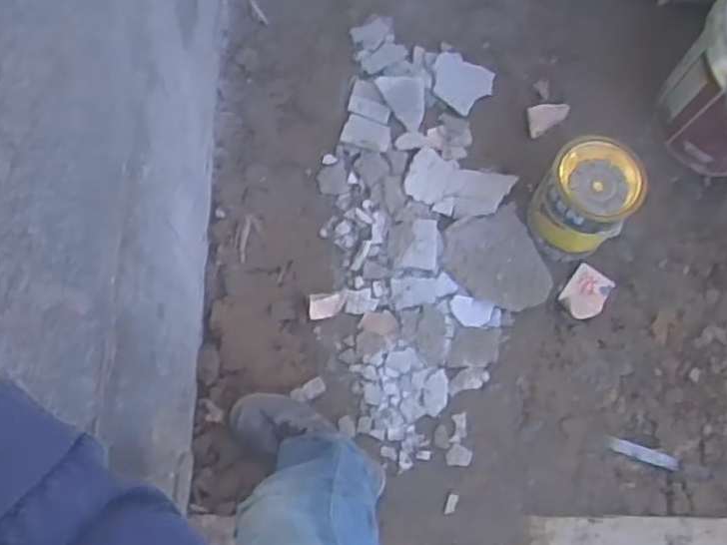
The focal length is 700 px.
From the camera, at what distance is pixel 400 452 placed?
122.4 centimetres

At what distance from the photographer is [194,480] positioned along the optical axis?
122.8 centimetres

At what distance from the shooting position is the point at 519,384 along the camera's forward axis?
4.130 feet

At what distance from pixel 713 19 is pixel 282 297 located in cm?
85.4

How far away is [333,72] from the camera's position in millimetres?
1384

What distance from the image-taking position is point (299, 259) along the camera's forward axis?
4.297 ft

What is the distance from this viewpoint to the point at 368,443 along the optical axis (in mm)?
1233

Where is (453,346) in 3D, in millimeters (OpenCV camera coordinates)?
(162, 133, 1257)

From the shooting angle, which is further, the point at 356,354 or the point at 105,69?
the point at 356,354

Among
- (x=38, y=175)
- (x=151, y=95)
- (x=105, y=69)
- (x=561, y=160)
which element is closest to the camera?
(x=38, y=175)

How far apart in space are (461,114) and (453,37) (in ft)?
0.53

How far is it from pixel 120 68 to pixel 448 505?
0.87m

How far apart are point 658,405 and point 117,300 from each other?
0.95 m

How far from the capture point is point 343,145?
1.34m

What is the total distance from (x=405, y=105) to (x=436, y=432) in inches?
24.42

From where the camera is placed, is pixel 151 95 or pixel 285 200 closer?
pixel 151 95

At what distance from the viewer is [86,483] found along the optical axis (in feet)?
0.89

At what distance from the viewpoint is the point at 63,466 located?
0.27 m

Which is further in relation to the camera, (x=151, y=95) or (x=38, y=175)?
(x=151, y=95)

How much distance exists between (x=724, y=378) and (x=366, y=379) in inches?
25.31

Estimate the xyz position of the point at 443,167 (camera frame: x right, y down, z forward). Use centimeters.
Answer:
(15.4, -20.2, 134.4)

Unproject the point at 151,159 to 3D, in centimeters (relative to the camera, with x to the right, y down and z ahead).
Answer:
(-26.6, -14.2, 89.2)

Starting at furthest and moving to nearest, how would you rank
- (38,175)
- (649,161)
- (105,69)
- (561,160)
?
1. (649,161)
2. (561,160)
3. (105,69)
4. (38,175)
